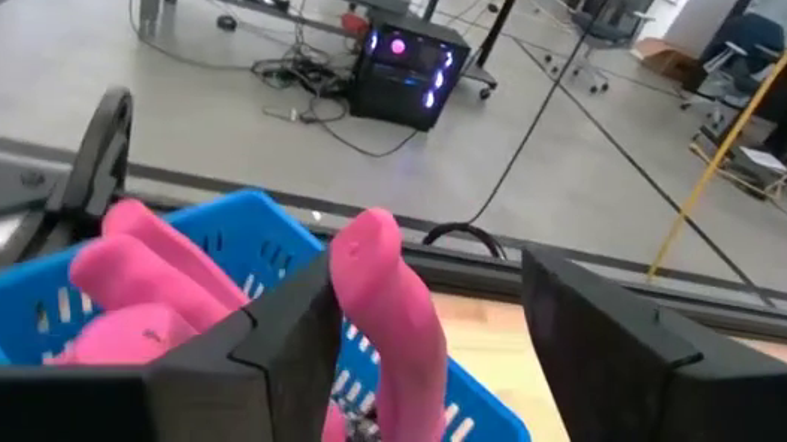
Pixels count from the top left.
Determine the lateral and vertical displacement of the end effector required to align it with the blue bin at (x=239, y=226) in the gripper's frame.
Move 3.0 in to the left and 1.5 in down.

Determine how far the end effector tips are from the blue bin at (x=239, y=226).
Estimated at 5.1 in.

